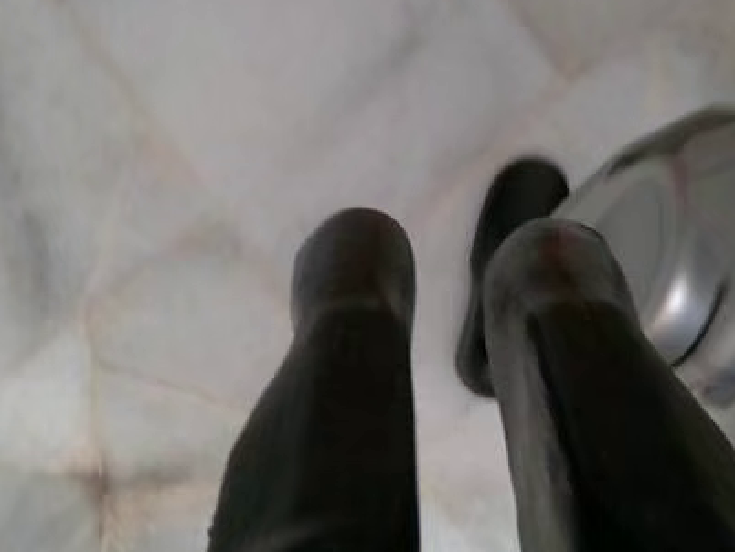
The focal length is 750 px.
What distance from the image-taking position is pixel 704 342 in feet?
0.837

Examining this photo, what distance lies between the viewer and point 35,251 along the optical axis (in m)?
0.632

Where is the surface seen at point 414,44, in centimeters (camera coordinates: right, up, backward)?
(3.8, 19.0, -59.8)

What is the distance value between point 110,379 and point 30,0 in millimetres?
322

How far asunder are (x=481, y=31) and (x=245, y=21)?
0.637 feet

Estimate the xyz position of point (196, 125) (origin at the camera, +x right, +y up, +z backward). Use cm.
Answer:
(-14.1, 12.5, -61.3)

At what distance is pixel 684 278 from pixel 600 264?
16.6cm

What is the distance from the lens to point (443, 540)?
0.645 meters

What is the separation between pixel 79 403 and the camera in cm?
64.6

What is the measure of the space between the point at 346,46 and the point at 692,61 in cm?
28.7

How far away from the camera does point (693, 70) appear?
1.946ft

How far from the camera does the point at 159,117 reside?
614 millimetres

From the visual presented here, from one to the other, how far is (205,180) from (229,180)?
0.020m

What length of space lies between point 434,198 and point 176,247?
219 millimetres

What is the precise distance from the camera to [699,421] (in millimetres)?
83

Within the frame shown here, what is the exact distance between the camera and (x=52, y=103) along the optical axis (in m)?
0.617

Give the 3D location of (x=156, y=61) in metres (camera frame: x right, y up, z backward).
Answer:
(-0.174, 0.178, -0.608)

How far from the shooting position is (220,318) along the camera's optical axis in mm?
631
